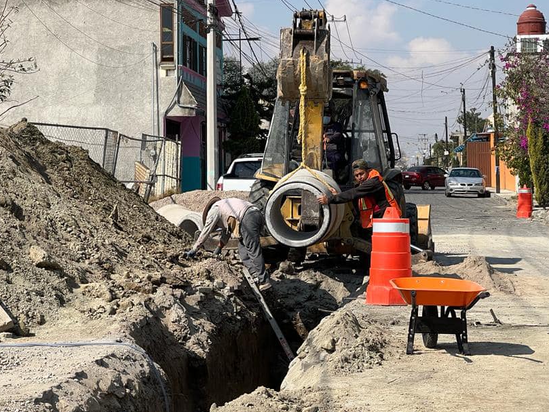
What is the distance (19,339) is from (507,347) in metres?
4.43

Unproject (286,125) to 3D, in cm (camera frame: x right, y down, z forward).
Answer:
(17, -116, 1207)

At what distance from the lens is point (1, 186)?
1023 centimetres

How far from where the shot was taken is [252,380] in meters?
9.94

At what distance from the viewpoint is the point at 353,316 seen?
7.90 meters

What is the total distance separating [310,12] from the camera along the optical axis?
1099 centimetres

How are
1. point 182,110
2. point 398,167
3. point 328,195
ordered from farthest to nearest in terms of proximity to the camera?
point 182,110 → point 398,167 → point 328,195

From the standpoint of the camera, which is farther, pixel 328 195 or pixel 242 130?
pixel 242 130

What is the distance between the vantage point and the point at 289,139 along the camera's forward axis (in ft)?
39.3

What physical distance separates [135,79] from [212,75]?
29.5 feet

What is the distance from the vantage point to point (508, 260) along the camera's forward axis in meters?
15.7

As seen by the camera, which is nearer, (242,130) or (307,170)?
(307,170)

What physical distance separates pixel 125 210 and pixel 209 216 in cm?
229

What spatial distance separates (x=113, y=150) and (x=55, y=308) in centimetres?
1138

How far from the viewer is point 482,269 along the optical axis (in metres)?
11.5

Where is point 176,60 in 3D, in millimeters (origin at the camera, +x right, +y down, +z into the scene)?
(-3577, -5316, 30441)

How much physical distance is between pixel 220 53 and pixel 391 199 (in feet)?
94.1

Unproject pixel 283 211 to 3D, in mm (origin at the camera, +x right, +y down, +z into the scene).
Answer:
(119, 74, 11335)

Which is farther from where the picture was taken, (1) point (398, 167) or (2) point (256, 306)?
(1) point (398, 167)

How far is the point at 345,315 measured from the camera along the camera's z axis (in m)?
7.83

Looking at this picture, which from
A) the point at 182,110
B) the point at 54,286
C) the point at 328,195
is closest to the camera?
the point at 54,286

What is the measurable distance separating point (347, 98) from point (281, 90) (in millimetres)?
1752

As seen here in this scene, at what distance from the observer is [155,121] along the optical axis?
1200 inches
